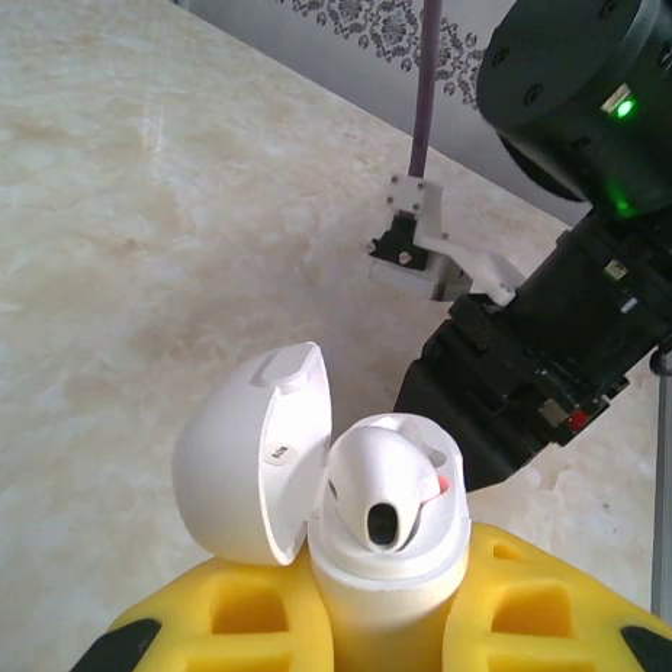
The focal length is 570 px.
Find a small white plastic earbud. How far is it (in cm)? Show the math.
Position in the image: (382, 478)
Edges: (347, 527), (408, 437)
Span in the image = √((408 − 347)² + (527 − 437)²) = 109 px
True span ≈ 1.3 cm
Depth = focal length × true span / span in the image = 570 × 1.3 / 109 = 6.8 cm
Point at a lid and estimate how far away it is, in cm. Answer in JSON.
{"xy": [250, 453], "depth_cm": 6.4}
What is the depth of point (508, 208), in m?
0.59
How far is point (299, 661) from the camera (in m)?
0.06
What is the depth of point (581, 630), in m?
0.06
